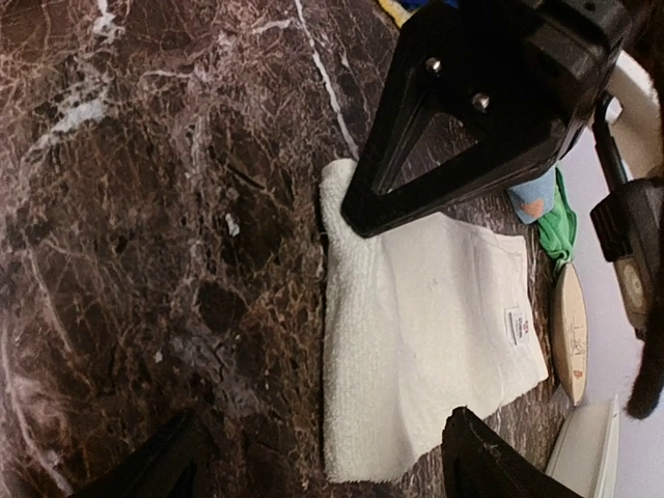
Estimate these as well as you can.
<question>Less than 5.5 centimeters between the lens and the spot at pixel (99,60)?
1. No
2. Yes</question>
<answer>1</answer>
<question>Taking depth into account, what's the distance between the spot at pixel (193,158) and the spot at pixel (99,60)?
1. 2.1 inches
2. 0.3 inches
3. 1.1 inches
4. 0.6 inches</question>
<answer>1</answer>
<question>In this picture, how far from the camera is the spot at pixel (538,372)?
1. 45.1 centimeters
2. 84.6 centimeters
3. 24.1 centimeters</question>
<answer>3</answer>
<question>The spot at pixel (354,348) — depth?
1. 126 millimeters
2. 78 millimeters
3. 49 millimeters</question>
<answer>1</answer>
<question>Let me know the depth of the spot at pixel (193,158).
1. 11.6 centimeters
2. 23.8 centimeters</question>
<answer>1</answer>
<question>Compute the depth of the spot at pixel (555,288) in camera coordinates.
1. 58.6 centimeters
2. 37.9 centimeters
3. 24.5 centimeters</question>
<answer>2</answer>
